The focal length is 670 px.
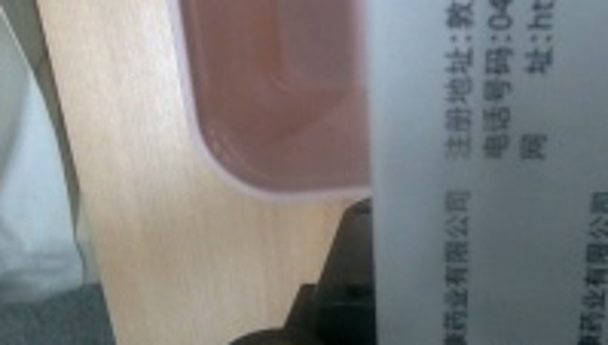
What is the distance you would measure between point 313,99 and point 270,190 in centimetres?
10.9

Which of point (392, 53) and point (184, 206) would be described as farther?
point (184, 206)

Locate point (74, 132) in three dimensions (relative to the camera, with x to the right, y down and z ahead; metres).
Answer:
(-0.102, -0.017, 0.332)

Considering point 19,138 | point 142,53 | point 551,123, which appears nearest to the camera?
point 551,123

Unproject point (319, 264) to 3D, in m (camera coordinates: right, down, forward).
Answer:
(0.009, 0.047, 0.340)

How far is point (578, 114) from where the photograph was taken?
57 millimetres

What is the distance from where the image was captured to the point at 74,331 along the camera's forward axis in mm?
1069

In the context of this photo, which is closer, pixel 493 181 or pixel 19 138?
pixel 493 181

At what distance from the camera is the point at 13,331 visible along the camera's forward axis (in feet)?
3.543

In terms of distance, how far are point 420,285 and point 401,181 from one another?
0.011 metres

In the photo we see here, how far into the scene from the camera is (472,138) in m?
0.060

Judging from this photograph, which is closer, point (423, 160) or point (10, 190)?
point (423, 160)

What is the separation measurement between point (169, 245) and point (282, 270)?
56 millimetres

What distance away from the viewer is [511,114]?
5.8cm

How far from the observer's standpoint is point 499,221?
0.062m

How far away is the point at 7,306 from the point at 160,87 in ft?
2.844

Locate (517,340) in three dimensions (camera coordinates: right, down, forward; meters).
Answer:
(0.022, 0.017, 0.066)

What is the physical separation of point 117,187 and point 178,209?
2.9 cm

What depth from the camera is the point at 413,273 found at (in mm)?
66

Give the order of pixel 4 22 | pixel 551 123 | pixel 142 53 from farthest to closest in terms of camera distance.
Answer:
pixel 4 22
pixel 142 53
pixel 551 123

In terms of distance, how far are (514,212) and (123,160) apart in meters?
0.291

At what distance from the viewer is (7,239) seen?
40.1 cm

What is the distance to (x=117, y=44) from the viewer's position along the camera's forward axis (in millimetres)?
316
